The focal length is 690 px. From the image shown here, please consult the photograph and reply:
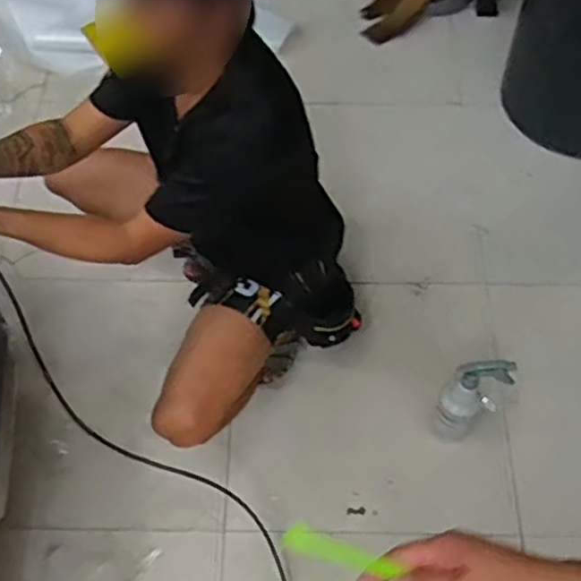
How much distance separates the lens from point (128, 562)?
1311 millimetres

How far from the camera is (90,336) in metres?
1.593

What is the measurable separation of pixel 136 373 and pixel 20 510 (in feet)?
1.296

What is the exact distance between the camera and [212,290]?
4.399 feet

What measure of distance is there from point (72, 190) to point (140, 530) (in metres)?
0.704

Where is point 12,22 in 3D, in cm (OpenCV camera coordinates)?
(-83.9, -80.2, 214.3)

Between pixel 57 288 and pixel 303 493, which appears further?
pixel 57 288

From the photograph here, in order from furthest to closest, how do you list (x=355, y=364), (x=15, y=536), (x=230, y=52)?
(x=355, y=364) > (x=15, y=536) > (x=230, y=52)

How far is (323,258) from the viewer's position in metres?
1.313

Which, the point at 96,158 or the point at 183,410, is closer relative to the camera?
the point at 183,410

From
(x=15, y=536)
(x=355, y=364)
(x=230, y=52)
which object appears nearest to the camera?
(x=230, y=52)

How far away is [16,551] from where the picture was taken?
4.188 feet

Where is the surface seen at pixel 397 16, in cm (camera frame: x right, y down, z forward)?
(38.4, -98.5, 258.7)

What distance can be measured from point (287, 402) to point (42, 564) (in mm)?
587

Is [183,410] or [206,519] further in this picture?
[206,519]

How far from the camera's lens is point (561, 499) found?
1.407m

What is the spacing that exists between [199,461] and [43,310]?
541mm

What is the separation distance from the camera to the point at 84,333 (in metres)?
1.593

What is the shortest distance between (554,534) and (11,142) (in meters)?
1.269

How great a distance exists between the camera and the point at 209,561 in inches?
51.57

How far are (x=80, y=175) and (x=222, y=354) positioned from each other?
50.9 cm

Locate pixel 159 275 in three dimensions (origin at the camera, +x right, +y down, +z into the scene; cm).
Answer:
(-31.1, -3.5, 164.9)

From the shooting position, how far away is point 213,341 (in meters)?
1.199
